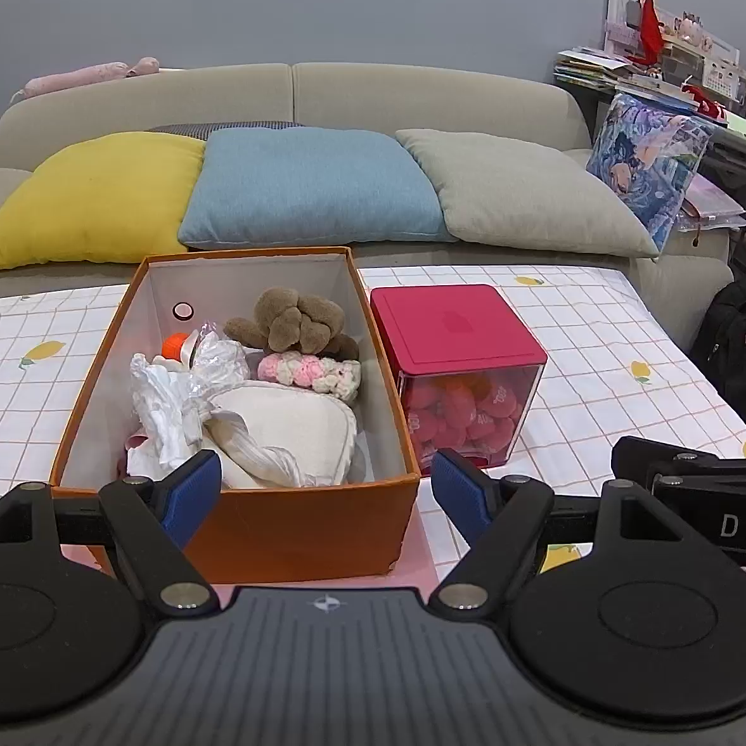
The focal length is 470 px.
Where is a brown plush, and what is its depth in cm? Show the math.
Pixel: (308, 324)
Edge pixels: (289, 349), (296, 291)
Apparent span = sqrt((296 - 289)^2 + (349 - 291)^2) = 58 px
True span ≈ 5.0 cm
Distance = focal length * true span / apparent span = 470 * 5.0 / 58 = 40.5 cm
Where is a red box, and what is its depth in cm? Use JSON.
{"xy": [466, 364], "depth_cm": 32.3}
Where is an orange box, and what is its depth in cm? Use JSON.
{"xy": [262, 535], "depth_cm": 25.8}
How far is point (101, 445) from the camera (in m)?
0.313
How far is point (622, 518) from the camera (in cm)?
8.0
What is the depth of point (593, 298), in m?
0.640
